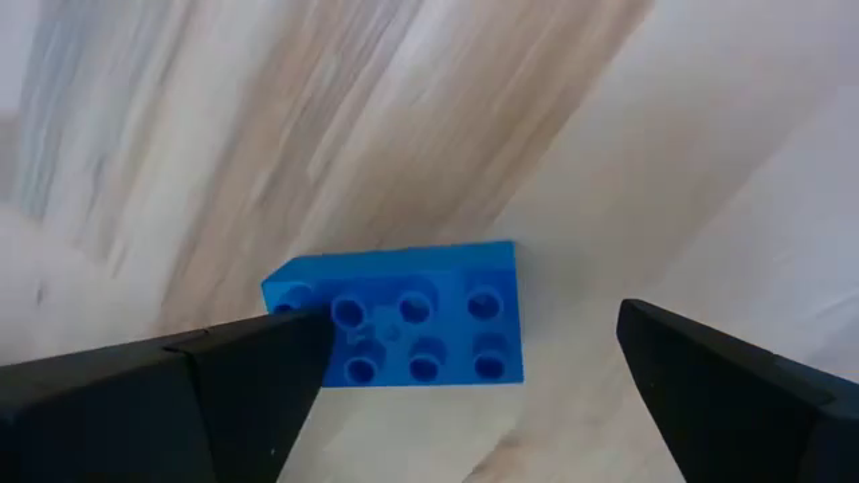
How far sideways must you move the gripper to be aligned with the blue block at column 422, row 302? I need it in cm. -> left by 1.3 centimeters
